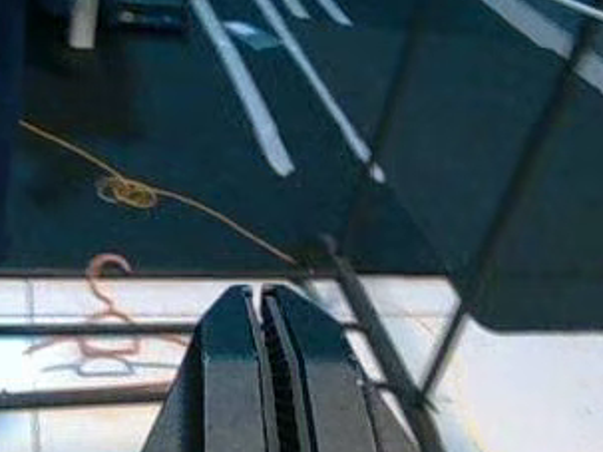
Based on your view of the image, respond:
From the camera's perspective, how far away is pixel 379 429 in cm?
8.6

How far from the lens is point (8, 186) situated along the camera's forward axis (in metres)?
0.703

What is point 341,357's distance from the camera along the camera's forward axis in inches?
3.55

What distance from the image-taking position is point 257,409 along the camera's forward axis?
0.262ft

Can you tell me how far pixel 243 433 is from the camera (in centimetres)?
7.7
